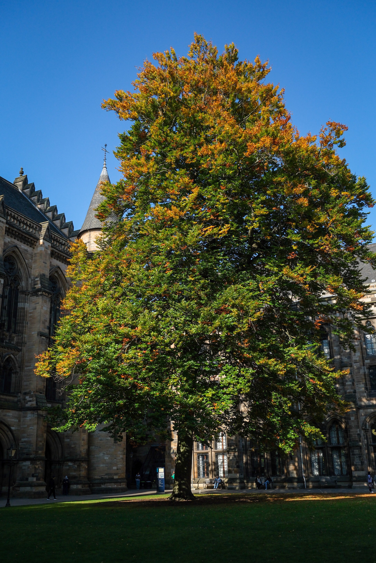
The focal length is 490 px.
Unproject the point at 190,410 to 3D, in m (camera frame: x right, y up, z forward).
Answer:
(0.07, -3.94, 14.90)

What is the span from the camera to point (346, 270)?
18875 mm

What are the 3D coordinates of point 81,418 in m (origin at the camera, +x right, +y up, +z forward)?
(-3.69, -4.74, 16.88)

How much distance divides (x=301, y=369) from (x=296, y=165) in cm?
717

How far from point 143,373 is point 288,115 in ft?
39.3

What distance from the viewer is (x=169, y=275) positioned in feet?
54.2

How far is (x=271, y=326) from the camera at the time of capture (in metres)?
17.5

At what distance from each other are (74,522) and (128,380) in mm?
4122

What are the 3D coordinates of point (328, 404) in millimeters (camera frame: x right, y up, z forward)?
(8301, -7271, 28781)

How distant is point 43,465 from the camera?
27.6 metres

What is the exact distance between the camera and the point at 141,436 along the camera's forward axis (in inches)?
601

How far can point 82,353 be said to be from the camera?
55.1ft

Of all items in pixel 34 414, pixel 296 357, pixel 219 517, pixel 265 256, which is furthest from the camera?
pixel 34 414

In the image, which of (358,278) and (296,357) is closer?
(296,357)

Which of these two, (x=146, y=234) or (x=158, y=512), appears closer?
(x=158, y=512)

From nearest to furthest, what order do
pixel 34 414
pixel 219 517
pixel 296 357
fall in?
pixel 219 517 < pixel 296 357 < pixel 34 414

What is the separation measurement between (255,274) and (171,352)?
428cm

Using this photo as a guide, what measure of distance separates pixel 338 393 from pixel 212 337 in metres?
18.2

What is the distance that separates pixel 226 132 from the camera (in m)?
16.8

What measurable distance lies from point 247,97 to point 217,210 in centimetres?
515

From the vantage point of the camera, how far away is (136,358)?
15.3m

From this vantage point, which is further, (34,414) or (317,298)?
(34,414)

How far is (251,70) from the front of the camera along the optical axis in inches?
790
